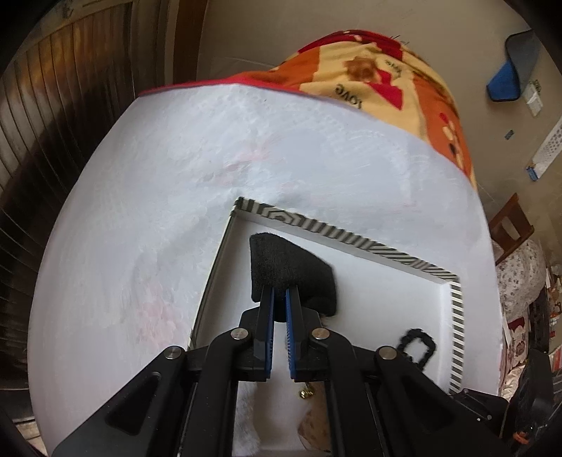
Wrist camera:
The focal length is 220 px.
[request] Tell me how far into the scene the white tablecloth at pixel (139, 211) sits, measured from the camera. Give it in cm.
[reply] Estimated at 18.6 centimeters.
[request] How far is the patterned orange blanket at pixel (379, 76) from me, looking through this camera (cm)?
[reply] 31.9 centimeters from the camera.
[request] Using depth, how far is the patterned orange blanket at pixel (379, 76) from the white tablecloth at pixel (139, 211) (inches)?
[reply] I'd say 18.6 inches.
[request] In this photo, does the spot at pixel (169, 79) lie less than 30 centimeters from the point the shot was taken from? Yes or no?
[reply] no
